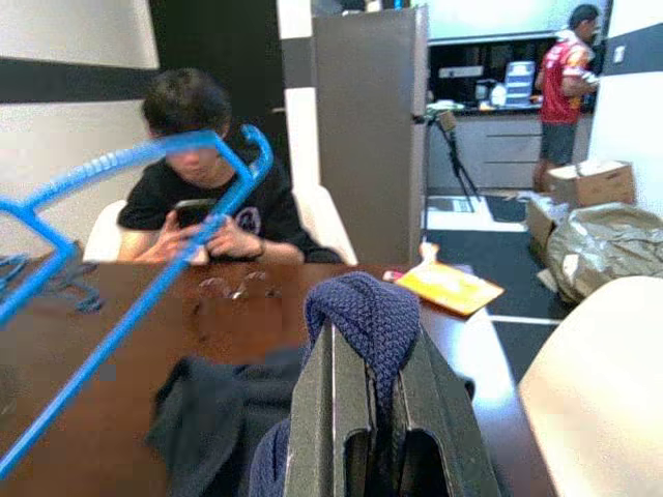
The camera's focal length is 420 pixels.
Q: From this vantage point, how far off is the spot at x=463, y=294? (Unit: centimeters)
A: Close to 61.8 centimeters.
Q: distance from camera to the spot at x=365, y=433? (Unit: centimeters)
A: Around 6.7 centimeters.
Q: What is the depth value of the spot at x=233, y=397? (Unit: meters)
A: Around 0.346 meters.
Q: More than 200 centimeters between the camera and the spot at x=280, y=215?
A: No.
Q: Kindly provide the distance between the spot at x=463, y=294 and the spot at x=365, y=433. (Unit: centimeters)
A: It comes to 58.7 centimeters.
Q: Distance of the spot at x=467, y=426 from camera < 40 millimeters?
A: No.
